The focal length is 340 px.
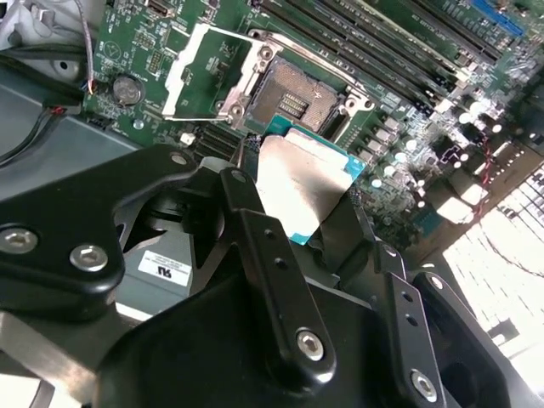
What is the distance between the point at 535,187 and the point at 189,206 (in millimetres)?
243

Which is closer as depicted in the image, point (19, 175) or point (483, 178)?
point (19, 175)

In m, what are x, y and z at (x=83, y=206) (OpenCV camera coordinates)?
(-0.041, 0.001, 0.072)

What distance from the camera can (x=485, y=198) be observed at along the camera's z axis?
0.839 ft

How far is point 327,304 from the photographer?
0.280ft

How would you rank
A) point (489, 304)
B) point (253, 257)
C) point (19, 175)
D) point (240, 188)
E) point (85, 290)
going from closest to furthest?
1. point (85, 290)
2. point (253, 257)
3. point (240, 188)
4. point (19, 175)
5. point (489, 304)

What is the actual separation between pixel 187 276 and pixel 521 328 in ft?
0.64

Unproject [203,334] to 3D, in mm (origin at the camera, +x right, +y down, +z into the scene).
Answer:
(-13, 25, 63)

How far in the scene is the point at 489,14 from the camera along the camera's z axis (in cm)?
21.0

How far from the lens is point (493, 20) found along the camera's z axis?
213 millimetres

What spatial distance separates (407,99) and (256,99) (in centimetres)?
11.0

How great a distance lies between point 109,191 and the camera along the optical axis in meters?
0.08

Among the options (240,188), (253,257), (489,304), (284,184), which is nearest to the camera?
(253,257)

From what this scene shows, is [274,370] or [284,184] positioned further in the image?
[284,184]

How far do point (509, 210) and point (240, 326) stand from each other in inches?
9.83

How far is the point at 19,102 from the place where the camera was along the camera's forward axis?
247mm

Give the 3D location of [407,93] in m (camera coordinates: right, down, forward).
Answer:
(0.098, -0.078, 0.239)

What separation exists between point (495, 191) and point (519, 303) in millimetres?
87

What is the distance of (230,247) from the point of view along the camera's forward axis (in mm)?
91

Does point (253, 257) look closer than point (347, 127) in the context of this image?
Yes

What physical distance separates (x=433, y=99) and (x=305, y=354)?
223 millimetres

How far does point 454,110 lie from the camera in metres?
0.25

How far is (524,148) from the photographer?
24.4 centimetres
